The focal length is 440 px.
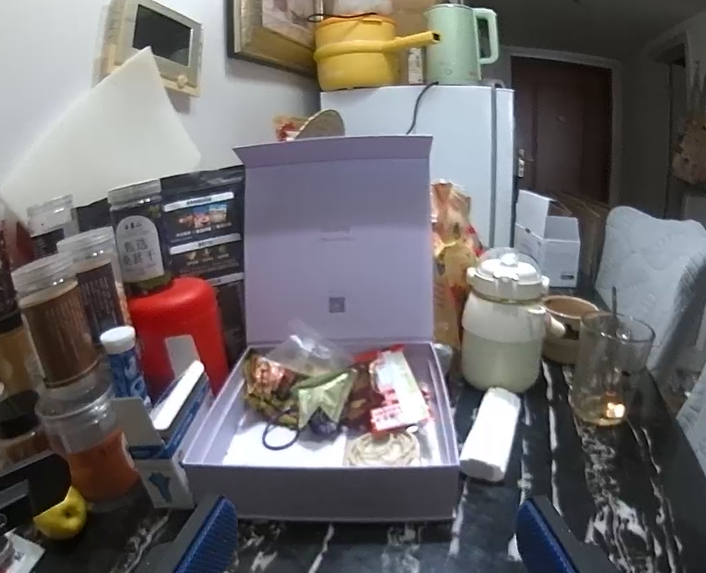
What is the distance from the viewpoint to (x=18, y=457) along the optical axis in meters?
0.298

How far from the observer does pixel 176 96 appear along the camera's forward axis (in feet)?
2.299

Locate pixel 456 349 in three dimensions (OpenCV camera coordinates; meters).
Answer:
(0.125, 0.074, 0.514)

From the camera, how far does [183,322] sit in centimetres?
41.3

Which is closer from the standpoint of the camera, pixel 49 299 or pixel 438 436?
pixel 49 299

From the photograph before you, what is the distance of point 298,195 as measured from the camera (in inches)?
20.51

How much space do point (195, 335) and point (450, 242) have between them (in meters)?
0.299

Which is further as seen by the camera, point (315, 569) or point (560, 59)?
point (560, 59)

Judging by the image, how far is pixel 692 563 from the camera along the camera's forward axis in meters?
0.218

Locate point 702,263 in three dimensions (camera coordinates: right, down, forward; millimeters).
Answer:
(478, -62, 470)

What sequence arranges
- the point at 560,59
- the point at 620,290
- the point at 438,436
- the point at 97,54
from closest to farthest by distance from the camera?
1. the point at 438,436
2. the point at 97,54
3. the point at 620,290
4. the point at 560,59

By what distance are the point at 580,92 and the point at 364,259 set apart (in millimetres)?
3796

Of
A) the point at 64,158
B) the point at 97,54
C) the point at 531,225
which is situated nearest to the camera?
the point at 64,158

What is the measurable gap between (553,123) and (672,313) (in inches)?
139.32

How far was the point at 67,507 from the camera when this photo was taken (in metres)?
0.279

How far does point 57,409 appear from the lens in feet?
0.987

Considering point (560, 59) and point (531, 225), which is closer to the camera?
point (531, 225)

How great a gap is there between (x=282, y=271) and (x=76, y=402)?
0.278 metres

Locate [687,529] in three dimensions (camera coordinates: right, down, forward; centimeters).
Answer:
(29.3, 19.3, 25.3)

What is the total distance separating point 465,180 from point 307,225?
2.331ft

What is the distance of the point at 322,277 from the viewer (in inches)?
20.18

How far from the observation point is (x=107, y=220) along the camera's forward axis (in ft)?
1.570

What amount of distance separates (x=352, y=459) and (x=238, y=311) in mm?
254
